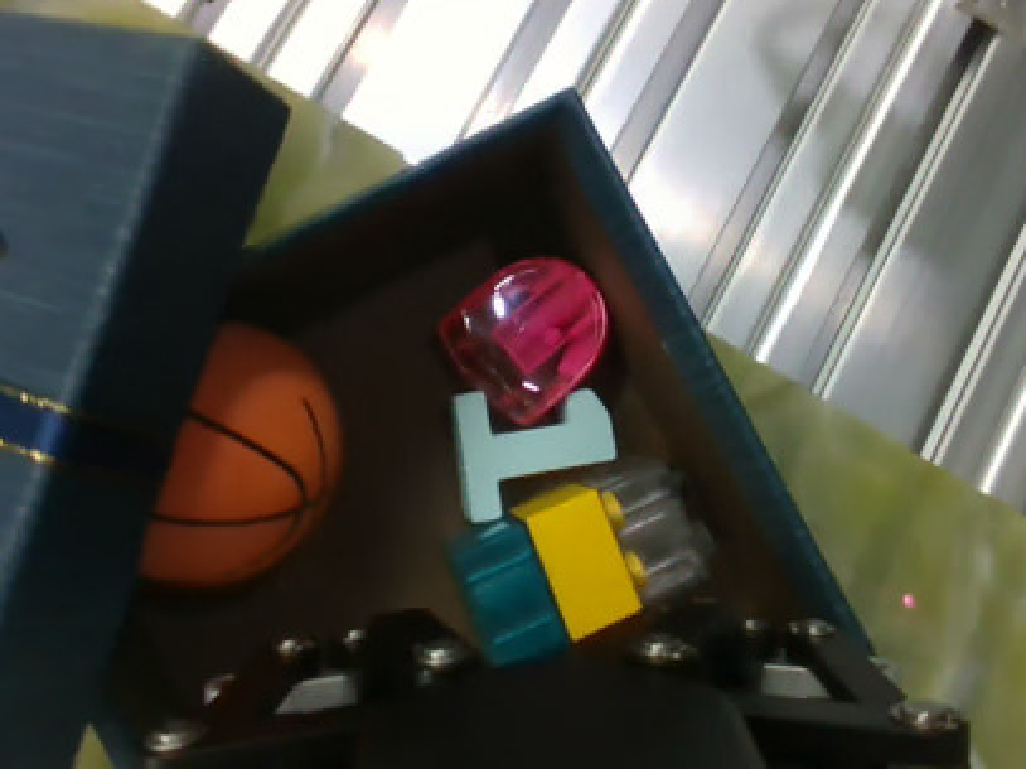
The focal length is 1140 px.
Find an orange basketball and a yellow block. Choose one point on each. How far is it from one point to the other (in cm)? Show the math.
Orange basketball: pixel (253, 475), depth ≈ 24.1 cm
Yellow block: pixel (560, 515), depth ≈ 27.4 cm
Gap in the image plane ≈ 6.6 cm
Depth gap = 27.4 - 24.1 = 3.3 cm
Total distance = sqrt(gap in the image plane^2 + depth gap^2) = sqrt(6.6^2 + 3.3^2) = 7.4 cm
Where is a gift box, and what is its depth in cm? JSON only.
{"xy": [13, 160], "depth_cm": 21.2}
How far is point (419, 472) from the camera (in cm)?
30.2
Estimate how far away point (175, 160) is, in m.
0.207
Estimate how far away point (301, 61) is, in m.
0.312
